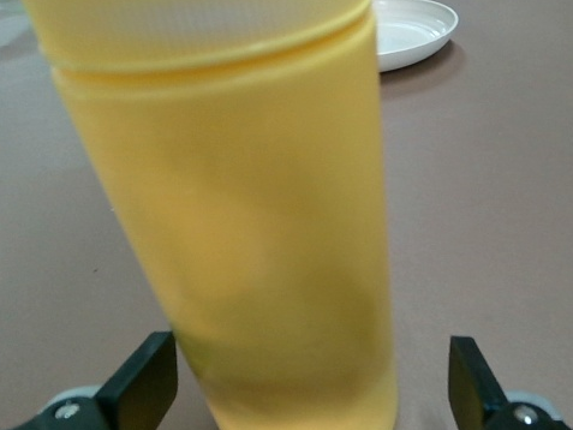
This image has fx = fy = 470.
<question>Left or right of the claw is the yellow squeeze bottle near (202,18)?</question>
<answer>For the yellow squeeze bottle near (202,18), it's left.</answer>
